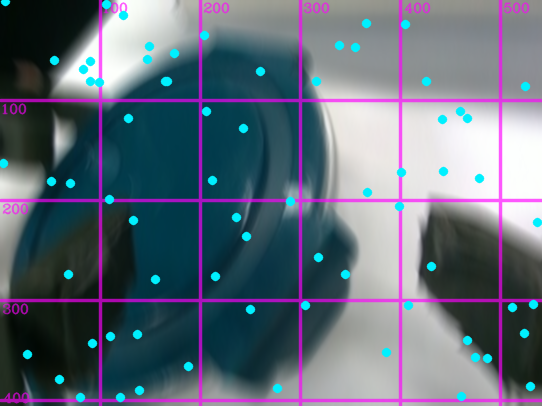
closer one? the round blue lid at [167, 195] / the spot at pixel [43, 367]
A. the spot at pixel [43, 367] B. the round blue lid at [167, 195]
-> A
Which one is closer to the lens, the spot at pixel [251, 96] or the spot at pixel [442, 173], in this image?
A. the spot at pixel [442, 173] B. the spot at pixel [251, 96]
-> B
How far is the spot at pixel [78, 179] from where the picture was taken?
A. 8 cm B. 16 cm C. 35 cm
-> B
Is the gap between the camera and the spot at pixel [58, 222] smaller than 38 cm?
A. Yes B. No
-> A
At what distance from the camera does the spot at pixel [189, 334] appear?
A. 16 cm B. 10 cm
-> B
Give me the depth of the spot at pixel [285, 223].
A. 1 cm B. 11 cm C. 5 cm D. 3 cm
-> B
